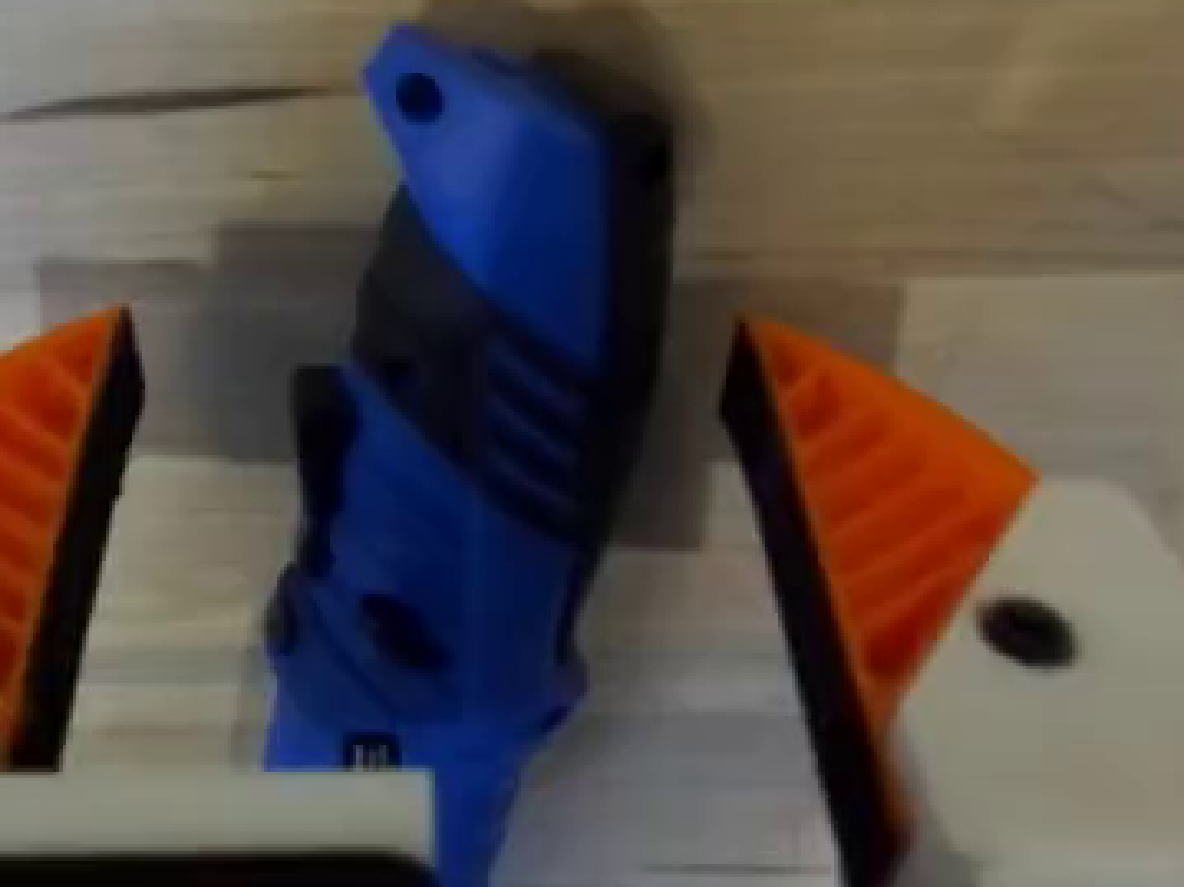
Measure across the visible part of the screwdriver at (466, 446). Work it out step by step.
Actual size ≈ 5.4 cm
Edge pixels: (291, 406), (628, 483)
Size in the image = √((628 − 291)² + (483 − 406)²) = 346 px
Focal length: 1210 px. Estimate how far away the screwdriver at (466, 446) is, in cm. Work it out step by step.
Distance from the camera = focal length × actual size ÷ size in the image = 1210 × 5.4 ÷ 346 = 18.9 cm
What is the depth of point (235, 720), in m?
0.254
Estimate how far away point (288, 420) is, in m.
0.223
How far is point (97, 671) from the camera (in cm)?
25.1
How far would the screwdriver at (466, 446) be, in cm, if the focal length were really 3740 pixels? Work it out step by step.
Distance from the camera = focal length × actual size ÷ size in the image = 3740 × 5.4 ÷ 346 = 58.4 cm
